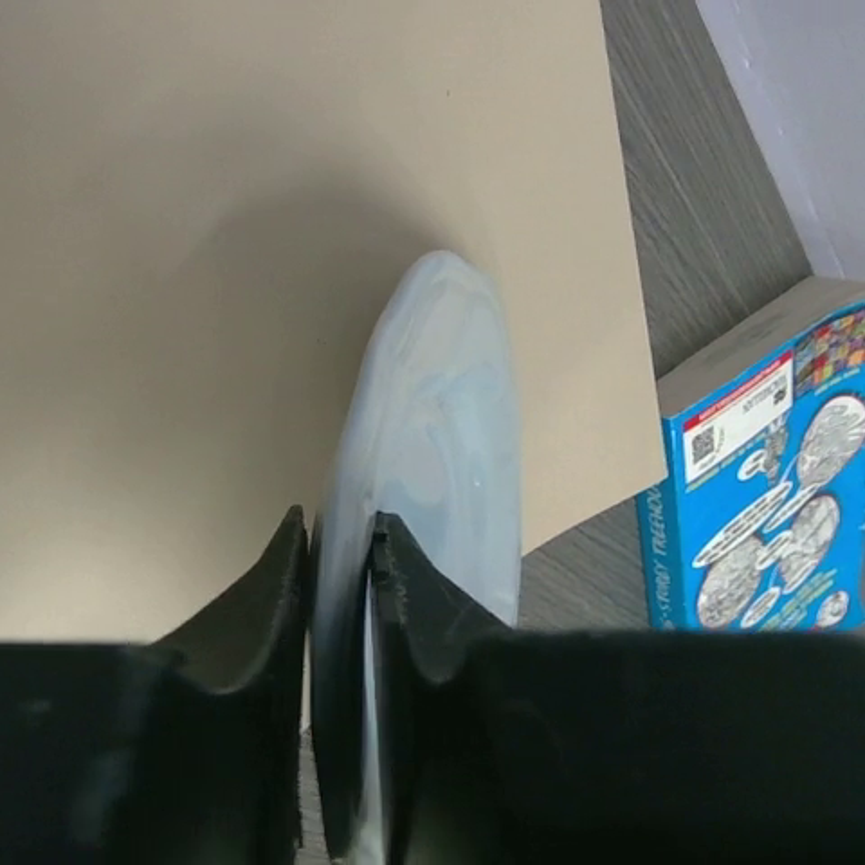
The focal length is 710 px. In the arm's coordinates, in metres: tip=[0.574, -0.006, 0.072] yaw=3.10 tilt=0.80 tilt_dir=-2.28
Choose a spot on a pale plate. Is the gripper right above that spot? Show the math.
Pale plate: at (442, 415)
Where the gripper would land: (258, 467)
Offset right in the picture ≈ 0.045 m
Offset up in the picture ≈ 0.012 m
Picture right, in the arm's axes = (cos(yaw), sin(yaw)) = (cos(3.10), sin(3.10)) = (-0.999, 0.042)
Picture up, in the arm's axes = (-sin(yaw), cos(yaw)) = (-0.042, -0.999)
Move = offset right × picture right + offset up × picture up = 0.045 × (-0.999, 0.042) + 0.012 × (-0.042, -0.999) = (-0.045, -0.010) m
Target = tip + move = (0.574, -0.006) + (-0.045, -0.010) = (0.529, -0.016) m
Distance to move = √((-0.045)² + (-0.010)²) = 0.046 m
Lined up (within 0.02 m)? 0.046 ≥ 0.02, so no
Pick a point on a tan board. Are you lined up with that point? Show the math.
Tan board: at (146, 271)
Where the gripper would land: (258, 467)
Offset right in the picture ≈ -0.025 m
Offset up in the picture ≈ 0.051 m
Picture right, in the arm's axes = (cos(yaw), sin(yaw)) = (cos(3.10), sin(3.10)) = (-0.999, 0.042)
Picture up, in the arm's axes = (-sin(yaw), cos(yaw)) = (-0.042, -0.999)
Move = offset right × picture right + offset up × picture up = -0.025 × (-0.999, 0.042) + 0.051 × (-0.042, -0.999) = (0.023, -0.052) m
Target = tip + move = (0.574, -0.006) + (0.023, -0.052) = (0.597, -0.058) m
Distance to move = √(0.023² + (-0.052)²) = 0.057 m
Lined up (within 0.02 m)? 0.057 ≥ 0.02, so no
